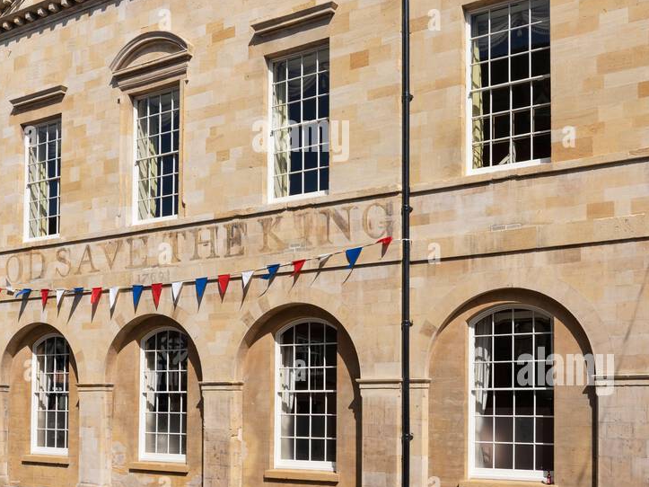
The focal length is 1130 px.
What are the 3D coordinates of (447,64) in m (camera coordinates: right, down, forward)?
(1.67, -2.44, 15.30)

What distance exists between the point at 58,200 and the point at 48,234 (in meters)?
0.85

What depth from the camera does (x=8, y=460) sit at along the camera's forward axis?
22.0 metres

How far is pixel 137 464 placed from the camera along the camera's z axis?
758 inches

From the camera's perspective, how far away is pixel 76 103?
20.9 m

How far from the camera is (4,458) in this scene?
72.2ft

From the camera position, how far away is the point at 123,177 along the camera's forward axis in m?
19.8

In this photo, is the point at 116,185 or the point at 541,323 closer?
the point at 541,323

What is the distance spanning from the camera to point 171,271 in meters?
18.7

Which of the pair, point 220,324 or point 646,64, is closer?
point 646,64

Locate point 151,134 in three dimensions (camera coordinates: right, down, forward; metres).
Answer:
(-3.06, -1.92, 19.80)

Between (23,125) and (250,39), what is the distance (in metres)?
6.63

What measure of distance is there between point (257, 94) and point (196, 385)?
4.84m

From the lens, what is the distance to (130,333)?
1971 centimetres

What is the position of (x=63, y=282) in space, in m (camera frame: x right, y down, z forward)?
(-4.82, 0.72, 20.79)

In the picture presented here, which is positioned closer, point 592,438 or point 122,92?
point 592,438

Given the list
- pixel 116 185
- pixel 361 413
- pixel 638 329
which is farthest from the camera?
pixel 116 185

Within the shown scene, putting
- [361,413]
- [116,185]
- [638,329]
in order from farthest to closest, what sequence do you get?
[116,185] → [361,413] → [638,329]

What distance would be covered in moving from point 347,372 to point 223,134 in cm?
448

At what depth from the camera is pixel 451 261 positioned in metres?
15.1

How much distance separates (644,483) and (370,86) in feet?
21.4

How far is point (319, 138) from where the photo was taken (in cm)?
1705

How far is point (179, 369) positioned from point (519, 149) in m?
7.27
